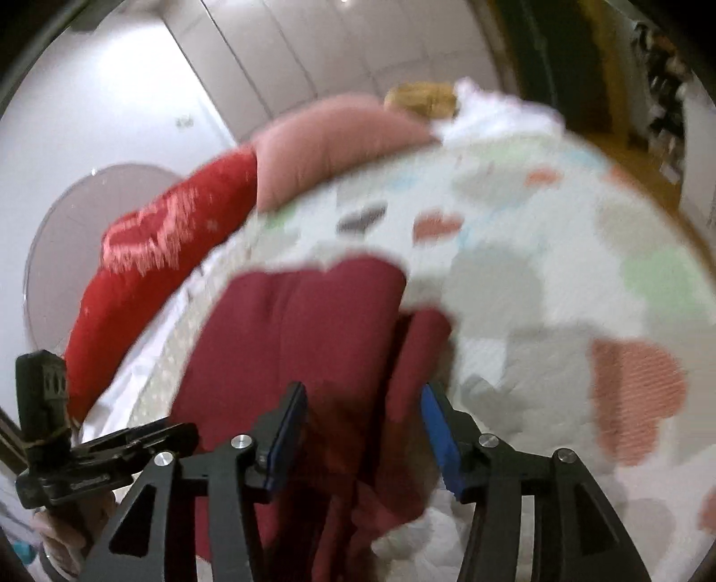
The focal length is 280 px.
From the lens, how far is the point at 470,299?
0.208 metres

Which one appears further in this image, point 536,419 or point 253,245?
point 253,245

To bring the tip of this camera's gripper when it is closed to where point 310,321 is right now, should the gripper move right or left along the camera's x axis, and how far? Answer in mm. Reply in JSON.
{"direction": "left", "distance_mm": 31}

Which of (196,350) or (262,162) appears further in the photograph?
(262,162)

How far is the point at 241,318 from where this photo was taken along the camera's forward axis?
207 millimetres

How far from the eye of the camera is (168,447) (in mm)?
139

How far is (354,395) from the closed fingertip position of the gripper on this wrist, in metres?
0.005

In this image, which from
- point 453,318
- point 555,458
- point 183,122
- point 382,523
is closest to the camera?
point 555,458

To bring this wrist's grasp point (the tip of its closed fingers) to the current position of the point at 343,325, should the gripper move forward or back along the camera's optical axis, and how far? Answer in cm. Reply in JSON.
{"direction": "forward", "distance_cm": 2.7}

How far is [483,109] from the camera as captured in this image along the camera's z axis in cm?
58.4

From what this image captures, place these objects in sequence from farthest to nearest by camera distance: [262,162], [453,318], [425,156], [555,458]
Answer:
1. [262,162]
2. [425,156]
3. [453,318]
4. [555,458]

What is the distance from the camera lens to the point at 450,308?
0.694ft

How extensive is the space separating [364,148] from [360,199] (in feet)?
0.532

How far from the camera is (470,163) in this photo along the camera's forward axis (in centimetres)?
36.3

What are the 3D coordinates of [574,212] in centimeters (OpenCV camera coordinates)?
(22.8, -11.1, 21.1)

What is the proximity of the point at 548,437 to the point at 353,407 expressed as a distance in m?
0.114

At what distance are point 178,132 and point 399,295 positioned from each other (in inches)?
87.18

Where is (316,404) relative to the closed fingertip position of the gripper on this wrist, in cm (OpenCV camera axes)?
(-2.3, 0.8, 0.3)

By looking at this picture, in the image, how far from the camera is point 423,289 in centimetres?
23.6

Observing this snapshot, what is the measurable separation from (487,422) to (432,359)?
0.178 feet

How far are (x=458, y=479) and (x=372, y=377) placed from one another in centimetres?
7.7

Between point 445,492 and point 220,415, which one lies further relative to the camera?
point 220,415

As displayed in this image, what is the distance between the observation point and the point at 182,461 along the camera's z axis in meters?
0.065

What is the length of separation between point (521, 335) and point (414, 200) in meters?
0.247

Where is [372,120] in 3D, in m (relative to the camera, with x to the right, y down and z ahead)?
(0.028, -0.399, 0.457)

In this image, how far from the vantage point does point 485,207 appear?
273 millimetres

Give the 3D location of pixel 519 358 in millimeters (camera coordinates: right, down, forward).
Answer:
(106, 27, 160)
